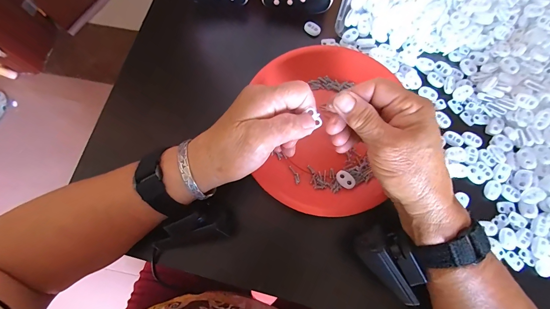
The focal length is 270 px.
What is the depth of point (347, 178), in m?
0.30
